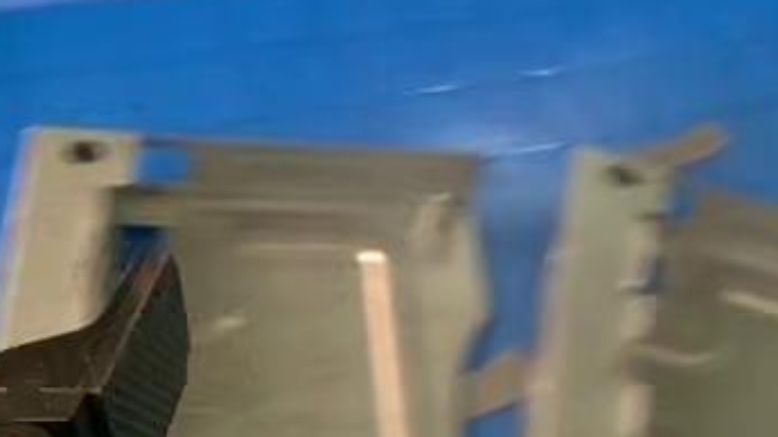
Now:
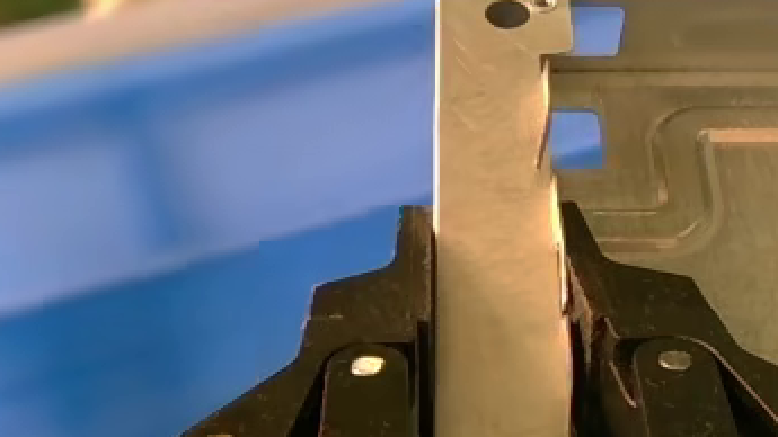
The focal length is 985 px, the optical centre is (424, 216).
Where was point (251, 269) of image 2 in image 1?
[2, 40]
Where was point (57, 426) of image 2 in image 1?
out of view
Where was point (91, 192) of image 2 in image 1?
out of view
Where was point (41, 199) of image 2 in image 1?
out of view
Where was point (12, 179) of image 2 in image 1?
out of view
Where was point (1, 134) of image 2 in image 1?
out of view
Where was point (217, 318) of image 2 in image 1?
out of view
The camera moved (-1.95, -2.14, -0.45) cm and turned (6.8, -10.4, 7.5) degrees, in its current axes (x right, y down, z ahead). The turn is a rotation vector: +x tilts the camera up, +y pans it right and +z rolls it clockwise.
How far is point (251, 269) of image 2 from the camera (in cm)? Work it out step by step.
In image 1: (2, 40)
Lens distortion: small
Without the rotation = (2, 40) rotated by (-6.8, 10.4, -7.5) degrees = (193, 207)
Shift in y = 207 − 269 = -62 px
Pixels from centre = 207 − 216 = -9 px
Depth = (focal length × move down − pixels from centre × move ahead) / shift = (985 × (-2.14) − (-9) × (-0.45)) / (-62) = (-2107.9 − 4.05) / (-62) = -2111.95 / (-62) = 34.1 cm
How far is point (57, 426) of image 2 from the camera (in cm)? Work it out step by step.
In image 1: out of view, so can't triangulate
Estimated depth ≈ 28.4 cm
